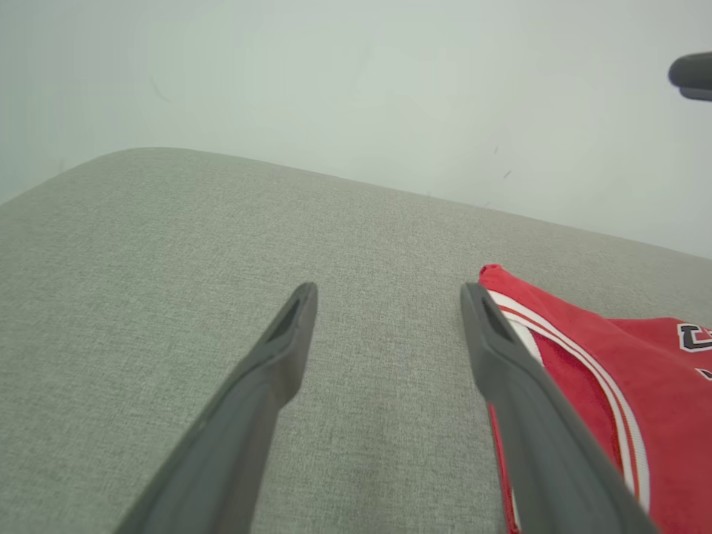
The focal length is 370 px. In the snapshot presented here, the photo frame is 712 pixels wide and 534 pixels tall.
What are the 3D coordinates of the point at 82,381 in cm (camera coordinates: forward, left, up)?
(18.4, 13.4, -5.6)

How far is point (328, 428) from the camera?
0.592 ft

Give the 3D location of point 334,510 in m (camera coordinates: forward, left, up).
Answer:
(0.155, 0.009, -0.103)

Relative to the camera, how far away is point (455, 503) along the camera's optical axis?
6.38 inches

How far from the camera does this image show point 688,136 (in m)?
0.51

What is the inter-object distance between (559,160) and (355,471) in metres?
0.57

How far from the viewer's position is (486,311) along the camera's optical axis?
3.60 inches

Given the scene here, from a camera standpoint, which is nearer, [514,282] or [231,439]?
[231,439]

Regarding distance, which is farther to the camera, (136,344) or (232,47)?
(232,47)

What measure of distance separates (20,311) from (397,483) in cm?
22.8

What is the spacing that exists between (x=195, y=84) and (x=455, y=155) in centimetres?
41.6

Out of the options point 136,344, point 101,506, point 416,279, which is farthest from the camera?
point 416,279

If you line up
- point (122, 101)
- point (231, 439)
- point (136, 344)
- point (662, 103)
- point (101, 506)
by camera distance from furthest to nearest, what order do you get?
point (122, 101), point (662, 103), point (136, 344), point (101, 506), point (231, 439)

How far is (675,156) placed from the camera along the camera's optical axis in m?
0.53

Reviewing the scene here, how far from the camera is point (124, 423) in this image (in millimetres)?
172

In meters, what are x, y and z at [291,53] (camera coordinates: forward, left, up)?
(0.513, 0.094, 0.307)

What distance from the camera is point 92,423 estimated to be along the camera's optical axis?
17.0 centimetres

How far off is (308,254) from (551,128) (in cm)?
46.5

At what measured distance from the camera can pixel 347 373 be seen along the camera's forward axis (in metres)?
0.20

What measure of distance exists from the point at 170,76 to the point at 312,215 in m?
0.40

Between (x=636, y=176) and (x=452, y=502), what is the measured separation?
627 mm

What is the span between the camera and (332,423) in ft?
0.60
